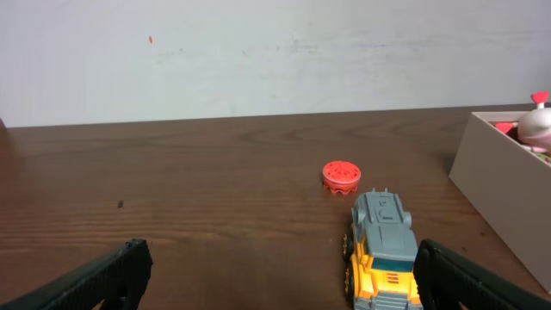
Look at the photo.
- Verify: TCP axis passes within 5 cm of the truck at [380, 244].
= no
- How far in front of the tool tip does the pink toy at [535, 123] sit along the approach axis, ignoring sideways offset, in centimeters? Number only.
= 23.3
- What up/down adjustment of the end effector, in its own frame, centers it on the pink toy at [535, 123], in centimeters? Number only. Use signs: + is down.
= 3.5
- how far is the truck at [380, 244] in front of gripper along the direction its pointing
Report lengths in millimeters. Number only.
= 99
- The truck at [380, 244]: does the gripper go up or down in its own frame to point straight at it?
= down
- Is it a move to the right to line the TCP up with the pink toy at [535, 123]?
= yes
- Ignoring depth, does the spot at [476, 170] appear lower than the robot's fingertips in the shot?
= no
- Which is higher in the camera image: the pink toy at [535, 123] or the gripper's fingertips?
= the pink toy at [535, 123]
